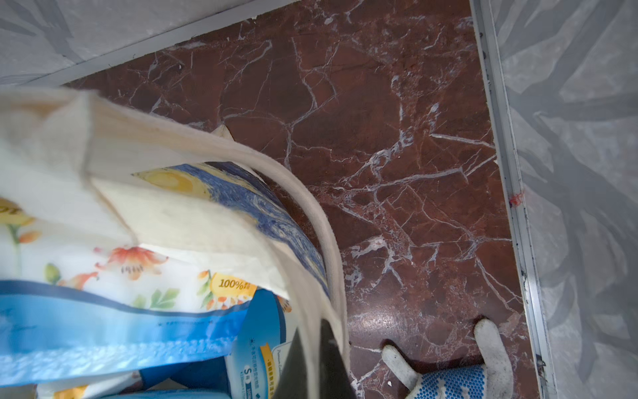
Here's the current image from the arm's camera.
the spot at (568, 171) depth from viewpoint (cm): 28
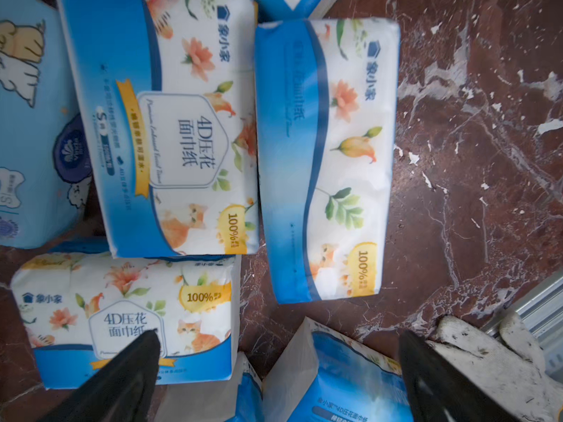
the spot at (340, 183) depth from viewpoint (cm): 12
